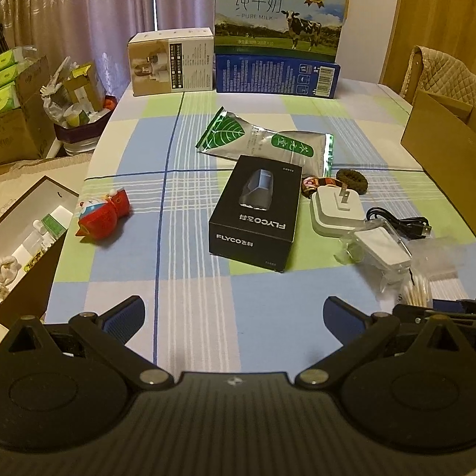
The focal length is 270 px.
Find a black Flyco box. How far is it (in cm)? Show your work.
Location: (255, 212)
Edge pixels: (218, 201), (295, 220)
Size in the image = √((295 − 218)² + (220 − 201)²) = 79 px
True size ≈ 7.7 cm
Distance = focal length × true size ÷ size in the image = 270 × 7.7 ÷ 79 = 26.3 cm
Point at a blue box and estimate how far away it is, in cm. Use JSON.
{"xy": [238, 73], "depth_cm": 51.2}
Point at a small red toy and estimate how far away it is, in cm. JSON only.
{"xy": [98, 217], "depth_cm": 25.9}
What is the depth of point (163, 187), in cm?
34.6
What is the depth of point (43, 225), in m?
0.588
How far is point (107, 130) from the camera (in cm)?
43.5
